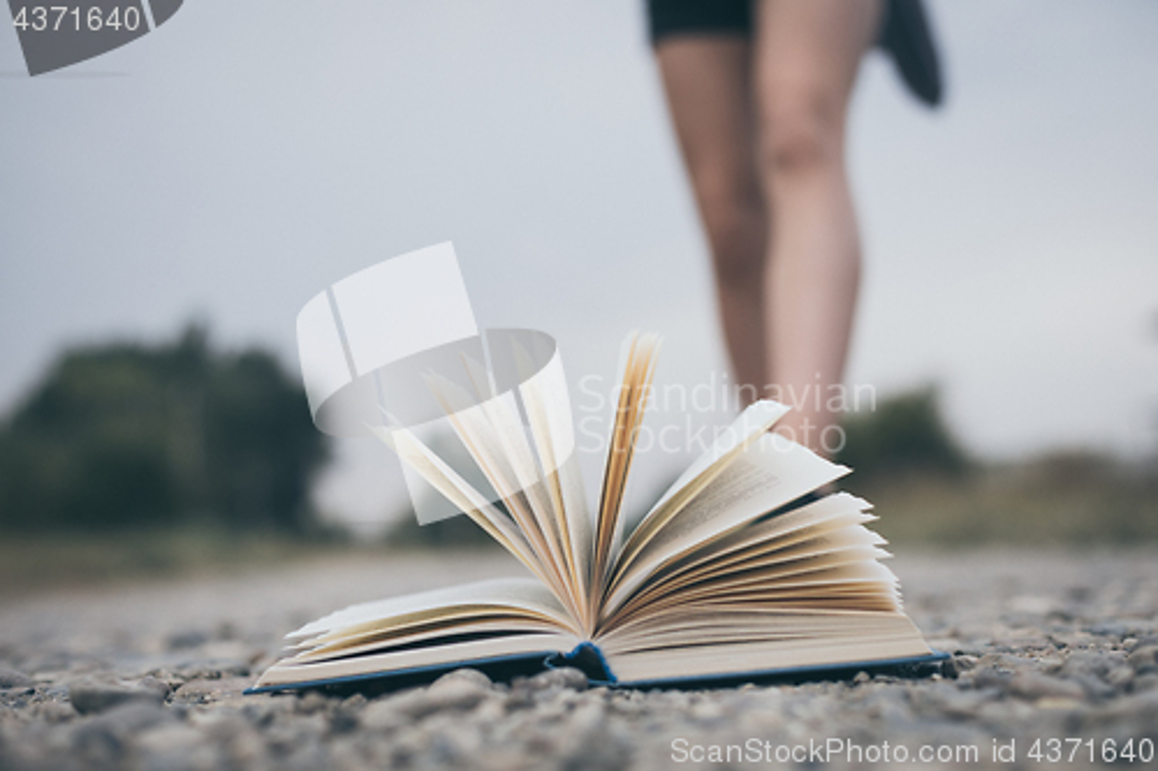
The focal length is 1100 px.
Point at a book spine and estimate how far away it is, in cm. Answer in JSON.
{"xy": [584, 663], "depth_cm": 44.7}
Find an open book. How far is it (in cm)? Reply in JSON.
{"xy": [638, 577], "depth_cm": 43.7}
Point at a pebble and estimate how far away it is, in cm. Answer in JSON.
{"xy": [110, 695], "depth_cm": 42.1}
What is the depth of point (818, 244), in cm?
59.8
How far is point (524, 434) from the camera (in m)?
0.459
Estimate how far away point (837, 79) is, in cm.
63.2
